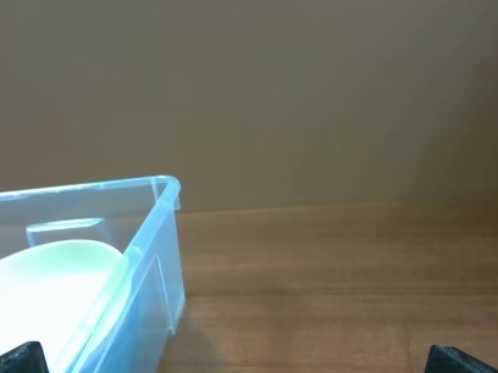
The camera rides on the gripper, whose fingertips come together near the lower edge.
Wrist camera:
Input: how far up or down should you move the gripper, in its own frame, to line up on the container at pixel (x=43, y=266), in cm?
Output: 13.6 cm down
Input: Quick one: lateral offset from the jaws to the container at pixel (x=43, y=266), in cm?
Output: 20.5 cm left
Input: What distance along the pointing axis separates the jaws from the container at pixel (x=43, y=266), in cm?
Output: 26.4 cm
